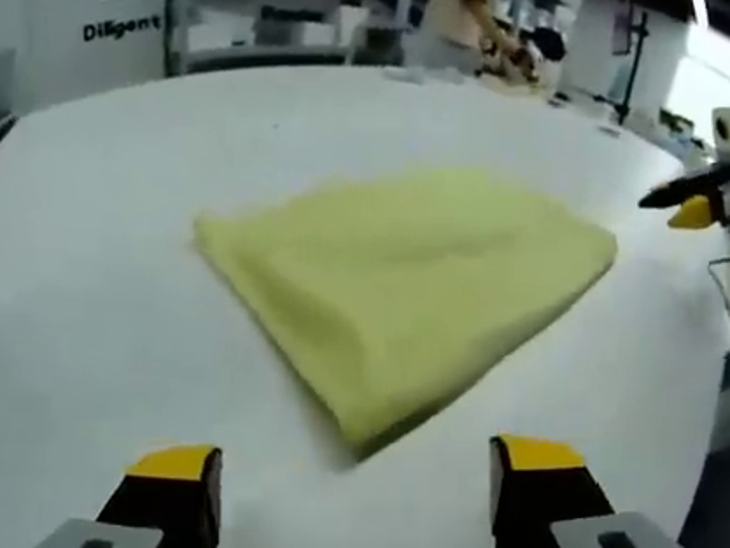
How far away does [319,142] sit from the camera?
1.512 ft

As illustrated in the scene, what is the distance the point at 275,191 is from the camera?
34.3 cm

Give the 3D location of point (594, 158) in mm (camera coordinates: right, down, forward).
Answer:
(521, -260, 698)

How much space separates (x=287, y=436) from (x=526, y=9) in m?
4.32

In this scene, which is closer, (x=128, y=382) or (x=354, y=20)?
(x=128, y=382)

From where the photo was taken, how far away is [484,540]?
5.15 inches

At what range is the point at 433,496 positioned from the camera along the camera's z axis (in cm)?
14.8

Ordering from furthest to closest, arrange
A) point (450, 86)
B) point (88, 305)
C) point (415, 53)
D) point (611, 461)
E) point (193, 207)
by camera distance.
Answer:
point (415, 53) > point (450, 86) > point (193, 207) > point (88, 305) > point (611, 461)

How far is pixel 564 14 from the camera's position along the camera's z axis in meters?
3.37

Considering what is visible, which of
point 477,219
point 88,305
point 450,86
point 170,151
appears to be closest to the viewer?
point 88,305

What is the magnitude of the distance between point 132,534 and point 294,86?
2.811 ft

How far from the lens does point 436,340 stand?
220 millimetres

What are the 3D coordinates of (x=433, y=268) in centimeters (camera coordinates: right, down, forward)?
(5.1, -0.4, 27.7)

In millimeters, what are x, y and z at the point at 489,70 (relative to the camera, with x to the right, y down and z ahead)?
(587, -945, 1485)

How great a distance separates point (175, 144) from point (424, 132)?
37.9 cm

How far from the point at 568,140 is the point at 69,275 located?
967mm

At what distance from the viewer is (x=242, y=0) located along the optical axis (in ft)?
6.58

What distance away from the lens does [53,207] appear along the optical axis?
28.1 cm

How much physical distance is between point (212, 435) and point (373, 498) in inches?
3.20

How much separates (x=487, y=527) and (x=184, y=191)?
0.36 metres

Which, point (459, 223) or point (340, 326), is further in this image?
point (459, 223)

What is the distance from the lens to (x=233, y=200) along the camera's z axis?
32.2 cm

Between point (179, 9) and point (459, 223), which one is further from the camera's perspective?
point (179, 9)
